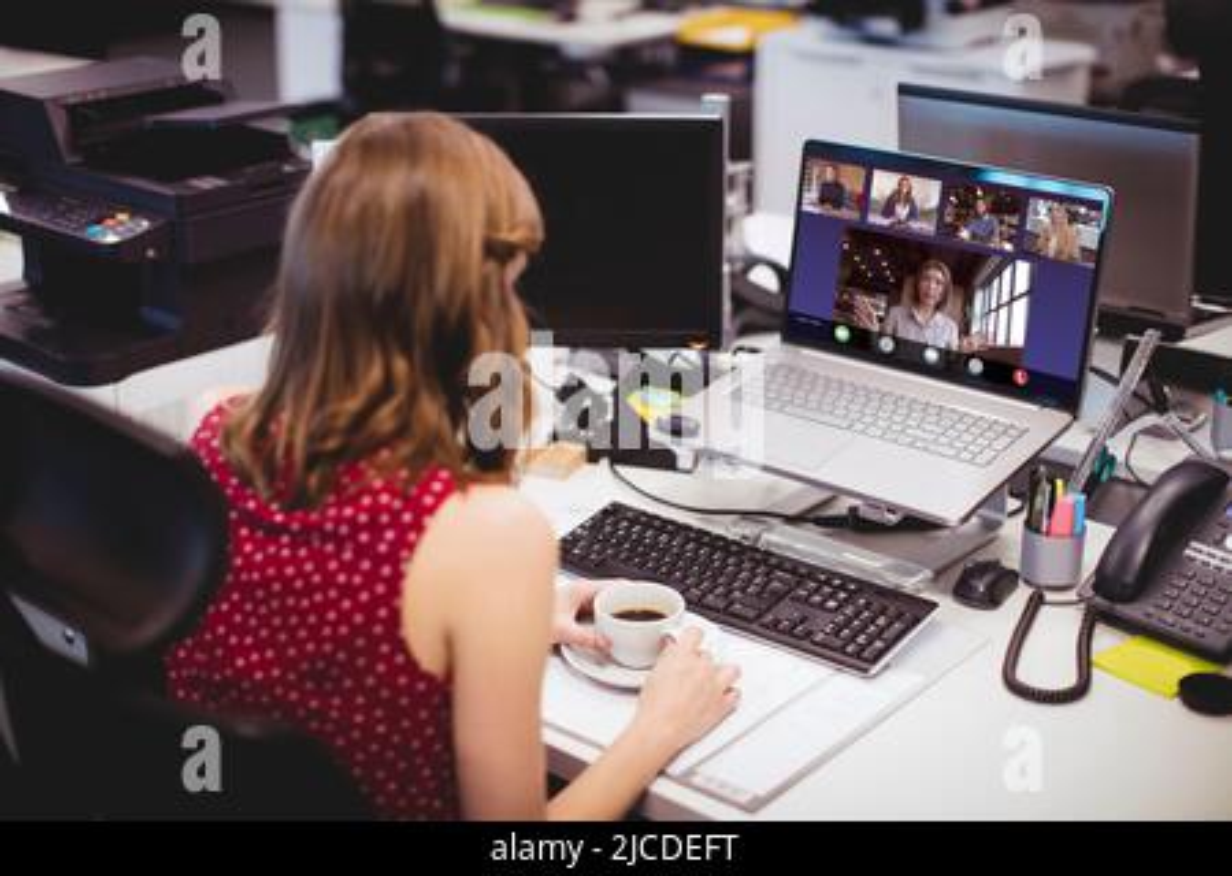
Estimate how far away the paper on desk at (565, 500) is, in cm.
206.6
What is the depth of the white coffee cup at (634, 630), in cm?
167.4
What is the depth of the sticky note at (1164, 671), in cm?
168.1
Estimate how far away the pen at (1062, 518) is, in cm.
183.0
